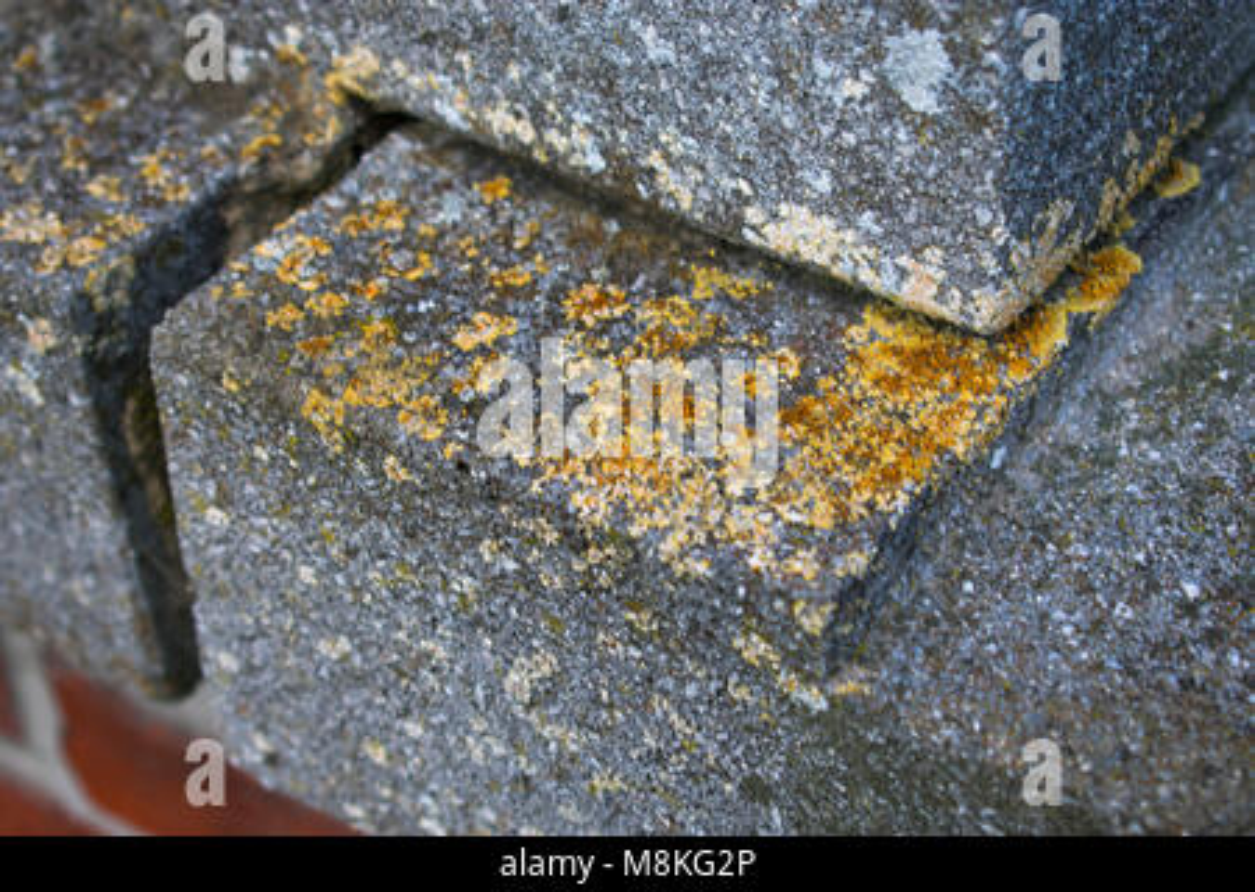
The red brick @ (160, 773) lies at roughly 58 centimeters from the camera.
The distance between the camera and the crack between stone blocks @ (138, 391) comes out to 50 centimeters.
